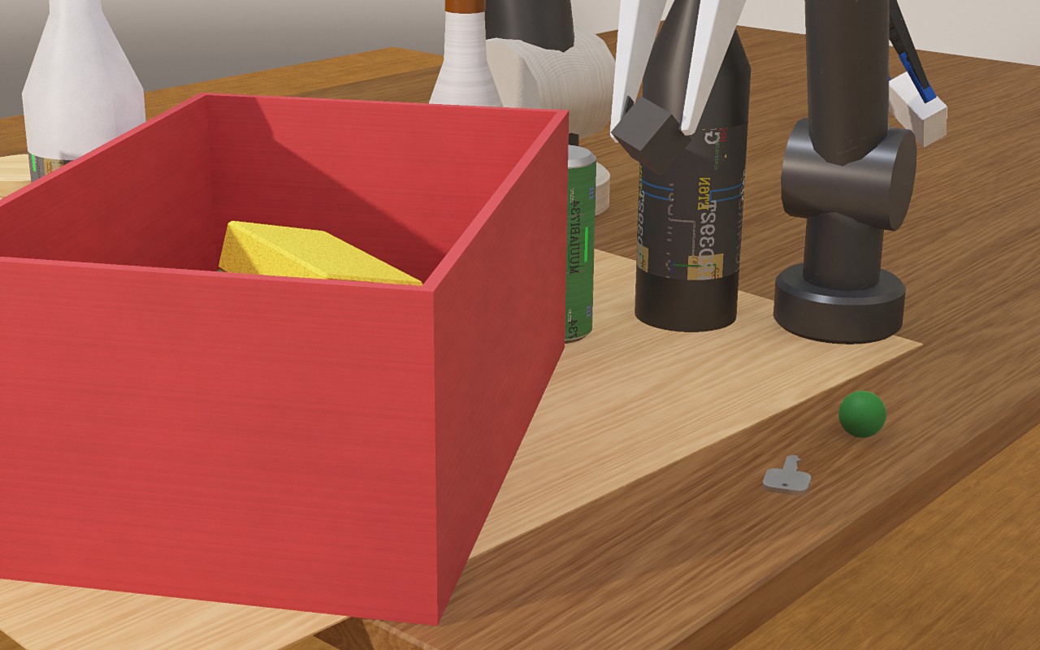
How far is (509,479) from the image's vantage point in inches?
35.45

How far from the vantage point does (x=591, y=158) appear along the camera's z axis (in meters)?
1.07

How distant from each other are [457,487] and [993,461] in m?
2.48

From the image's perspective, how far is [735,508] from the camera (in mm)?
871

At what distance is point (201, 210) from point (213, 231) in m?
0.03

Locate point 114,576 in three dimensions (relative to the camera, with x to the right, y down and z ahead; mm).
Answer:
(-202, 125, 775)

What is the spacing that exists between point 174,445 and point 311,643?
5.673 feet

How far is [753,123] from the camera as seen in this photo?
1.78 metres

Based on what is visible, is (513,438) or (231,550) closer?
(231,550)

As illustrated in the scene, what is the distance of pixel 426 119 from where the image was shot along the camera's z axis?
105.5cm

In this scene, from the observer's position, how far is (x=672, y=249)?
1.11 metres

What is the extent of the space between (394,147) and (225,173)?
12.6 cm

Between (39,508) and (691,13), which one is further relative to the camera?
(691,13)

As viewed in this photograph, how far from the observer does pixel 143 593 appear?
775mm

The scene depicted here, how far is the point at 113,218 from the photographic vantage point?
948 mm

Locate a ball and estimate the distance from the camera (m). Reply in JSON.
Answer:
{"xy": [862, 413], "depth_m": 0.946}

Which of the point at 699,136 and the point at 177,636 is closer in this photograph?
the point at 177,636

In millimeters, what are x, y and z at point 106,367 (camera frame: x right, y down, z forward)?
(-195, 20, 735)
